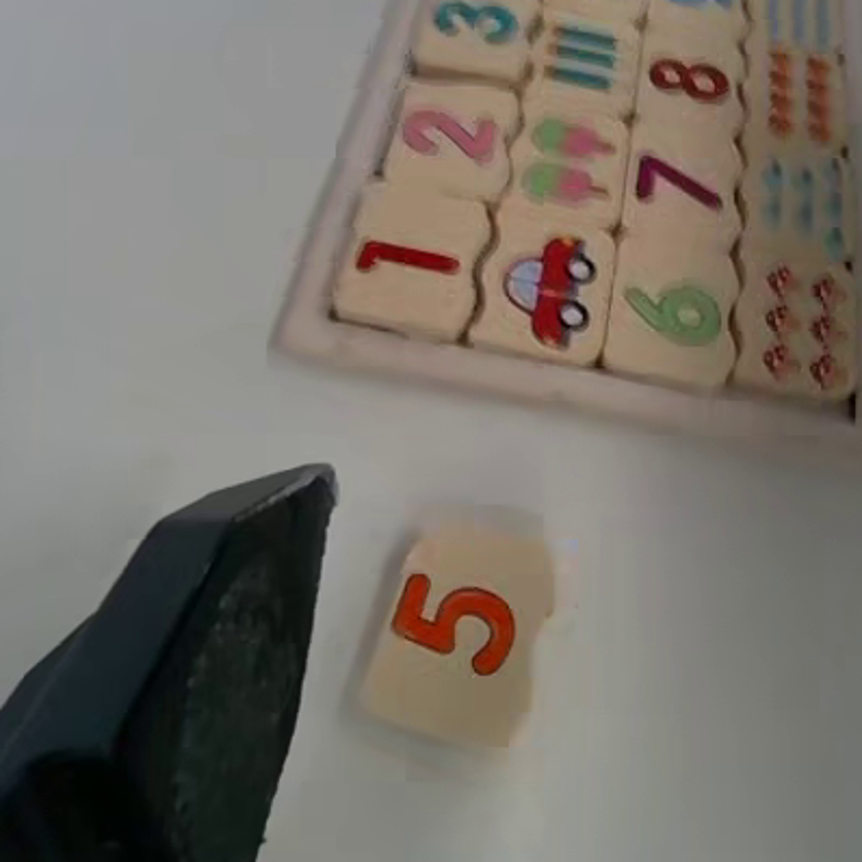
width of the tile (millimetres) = 26
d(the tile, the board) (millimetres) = 54
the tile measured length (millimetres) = 39
